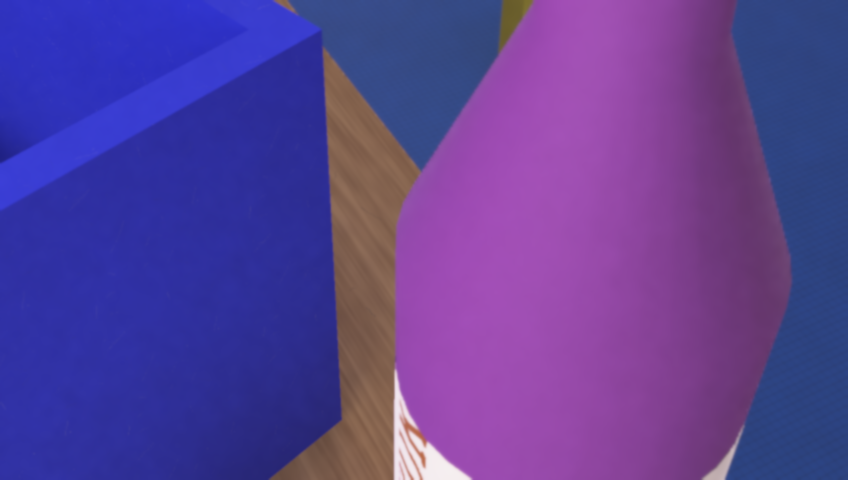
Of the pair the point at x=753, y=286 and the point at x=718, y=2, the one farther out is the point at x=753, y=286.
The camera's distance to the point at x=793, y=100 is greater than its distance to the point at x=57, y=208 by 1485 mm.
The depth of the point at x=714, y=399 is 206 mm.
Between the point at x=793, y=100 and the point at x=154, y=315, the distance is 1588 mm.
Looking at the point at x=154, y=315 and the point at x=761, y=44, what sits nearer the lens is the point at x=154, y=315.
Straight-line distance, the point at x=714, y=399 to the point at x=57, y=208: 150 mm.
